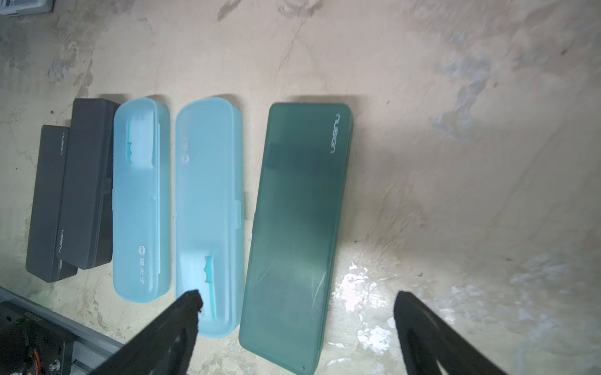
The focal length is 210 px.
[request] What does the arm have to do, in the gripper's frame, to bring its fingertips to the light blue case near (141, 132) (metres)? Positive means right and up and forward.
[reply] -0.182, +0.032, +0.180
[request] Would a 0.08m advance of the TCP along its approach vector fall short of the green case near (310, 130)?
[reply] Yes
[request] From the jaws, how far left or right is the green case near (310, 130) (metres)? Count right as positive.
[reply] +0.009
